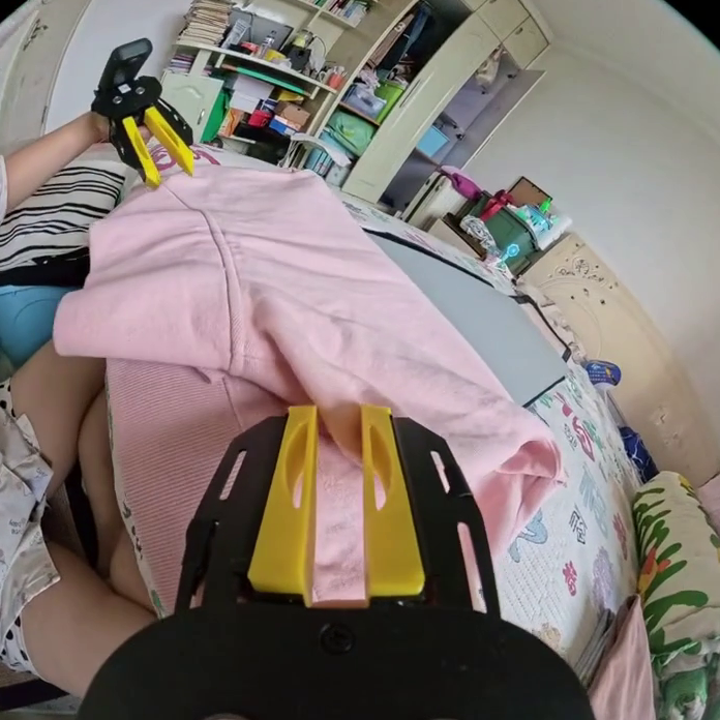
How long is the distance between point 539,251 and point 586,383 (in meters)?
1.363

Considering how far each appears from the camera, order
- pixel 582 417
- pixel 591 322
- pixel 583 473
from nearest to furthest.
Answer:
pixel 583 473
pixel 582 417
pixel 591 322

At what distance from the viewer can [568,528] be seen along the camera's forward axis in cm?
37.3

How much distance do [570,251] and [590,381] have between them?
116.2cm

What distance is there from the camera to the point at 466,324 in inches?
22.44

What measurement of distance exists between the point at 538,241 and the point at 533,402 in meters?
2.346

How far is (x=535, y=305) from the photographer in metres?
1.874

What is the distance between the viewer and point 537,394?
0.623m

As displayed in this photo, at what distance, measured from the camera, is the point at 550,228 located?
2.170 metres

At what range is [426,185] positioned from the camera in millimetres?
2600

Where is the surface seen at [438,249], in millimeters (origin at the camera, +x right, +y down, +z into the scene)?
(334, -479, 1216)

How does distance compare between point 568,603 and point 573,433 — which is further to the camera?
point 573,433

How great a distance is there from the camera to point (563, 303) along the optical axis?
2.139m

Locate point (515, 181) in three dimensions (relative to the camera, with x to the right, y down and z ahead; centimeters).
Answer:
(151.3, -179.7, 242.0)

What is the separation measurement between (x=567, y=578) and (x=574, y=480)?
0.874 ft

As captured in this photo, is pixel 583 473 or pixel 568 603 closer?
pixel 568 603

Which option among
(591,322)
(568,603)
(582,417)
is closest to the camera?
(568,603)

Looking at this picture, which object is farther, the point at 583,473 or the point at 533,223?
the point at 533,223

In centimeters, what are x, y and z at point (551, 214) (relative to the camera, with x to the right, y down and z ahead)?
(171.2, -137.1, 220.1)

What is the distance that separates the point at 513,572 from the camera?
0.251m

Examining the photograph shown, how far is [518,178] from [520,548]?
323.2cm

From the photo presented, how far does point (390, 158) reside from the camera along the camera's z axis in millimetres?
2677

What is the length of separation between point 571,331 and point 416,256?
1838 mm
